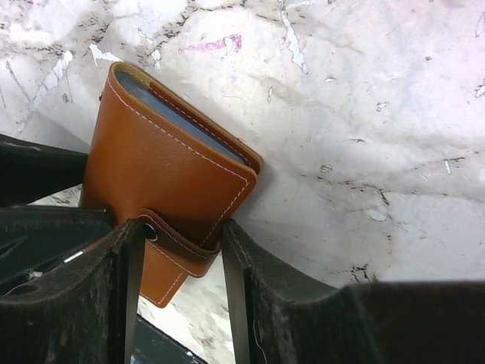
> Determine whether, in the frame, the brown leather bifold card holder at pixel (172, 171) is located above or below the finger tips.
Above.
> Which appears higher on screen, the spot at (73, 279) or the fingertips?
The fingertips.
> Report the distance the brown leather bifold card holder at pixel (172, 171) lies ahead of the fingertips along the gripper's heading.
0.5 centimeters forward.
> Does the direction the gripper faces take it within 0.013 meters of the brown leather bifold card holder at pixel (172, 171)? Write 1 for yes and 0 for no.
0
